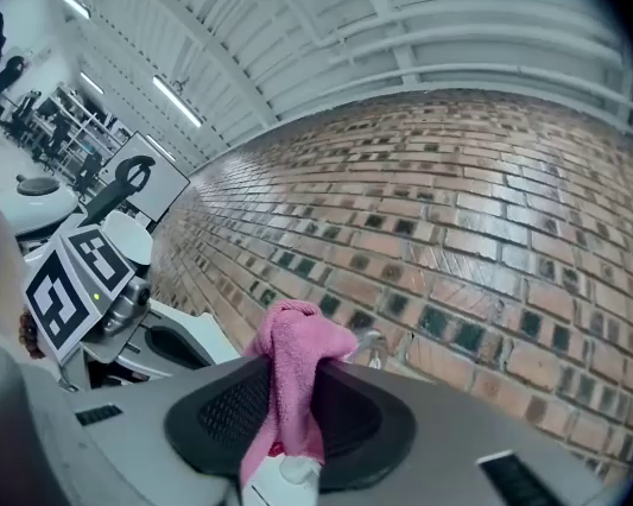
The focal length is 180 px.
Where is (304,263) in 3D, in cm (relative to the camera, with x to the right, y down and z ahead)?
(-3.2, 2.7, 48.1)

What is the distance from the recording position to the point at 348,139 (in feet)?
2.61

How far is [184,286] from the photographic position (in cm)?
73.0

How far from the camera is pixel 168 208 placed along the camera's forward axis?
234.3 centimetres

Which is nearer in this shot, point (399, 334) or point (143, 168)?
point (399, 334)

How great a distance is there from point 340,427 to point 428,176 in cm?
59.0

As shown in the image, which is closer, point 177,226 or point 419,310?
point 419,310

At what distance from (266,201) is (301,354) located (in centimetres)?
78.6

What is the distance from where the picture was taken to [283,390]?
85 millimetres

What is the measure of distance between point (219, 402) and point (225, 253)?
743mm

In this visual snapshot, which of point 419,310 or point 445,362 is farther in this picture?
point 419,310

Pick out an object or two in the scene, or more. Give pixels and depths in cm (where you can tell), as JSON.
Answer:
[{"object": "cloth", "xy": [293, 372], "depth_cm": 8.6}, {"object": "faucet", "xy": [375, 348]}]

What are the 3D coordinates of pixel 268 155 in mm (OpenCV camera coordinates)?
(-330, -724, 1208)

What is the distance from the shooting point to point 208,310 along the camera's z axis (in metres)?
0.55

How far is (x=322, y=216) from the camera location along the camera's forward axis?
0.56 meters

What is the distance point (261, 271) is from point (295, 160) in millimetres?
669

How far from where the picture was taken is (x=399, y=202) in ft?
1.51

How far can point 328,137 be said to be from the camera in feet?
2.99
